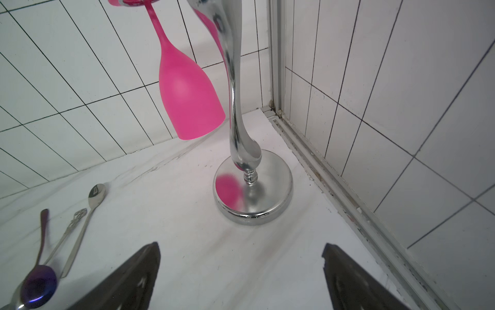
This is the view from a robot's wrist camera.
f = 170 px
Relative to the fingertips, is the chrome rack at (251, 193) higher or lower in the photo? higher
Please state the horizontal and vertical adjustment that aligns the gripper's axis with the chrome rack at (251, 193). 0.7 in to the right / 3.9 in down
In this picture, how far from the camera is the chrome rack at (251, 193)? 11.6 in
